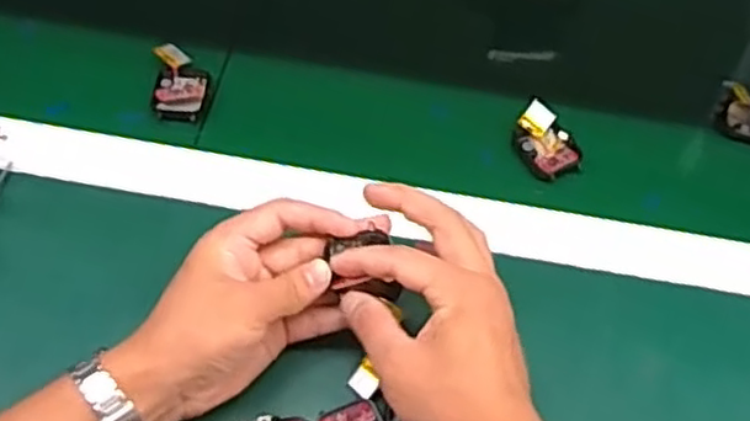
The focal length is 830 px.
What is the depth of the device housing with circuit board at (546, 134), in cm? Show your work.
Edges: (526, 105), (577, 170)
Physical size ≈ 5.7 cm
Size in the image = √((577 − 526)² + (170 − 105)²) = 83 px
Depth = focal length × physical size ÷ size in the image = 830 × 5.7 ÷ 83 = 57.0 cm
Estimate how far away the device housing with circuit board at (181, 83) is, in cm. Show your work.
Edges: (174, 45), (174, 120)
Physical size ≈ 5.3 cm
Size in the image = 120 − 45 = 75 px
Depth = focal length × physical size ÷ size in the image = 830 × 5.3 ÷ 75 = 58.7 cm
